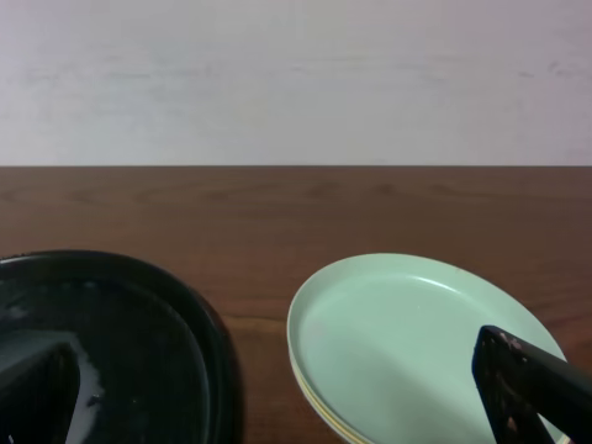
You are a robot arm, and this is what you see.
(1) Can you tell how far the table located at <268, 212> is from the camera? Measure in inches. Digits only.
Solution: 19.6
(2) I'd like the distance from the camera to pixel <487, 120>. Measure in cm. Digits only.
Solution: 58.1
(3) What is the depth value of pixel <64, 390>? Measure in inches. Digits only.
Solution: 3.4
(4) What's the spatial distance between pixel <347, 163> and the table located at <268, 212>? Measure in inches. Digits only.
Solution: 7.1
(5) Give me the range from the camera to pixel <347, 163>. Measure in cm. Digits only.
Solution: 61.7
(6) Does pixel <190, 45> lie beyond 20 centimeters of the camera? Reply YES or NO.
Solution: YES
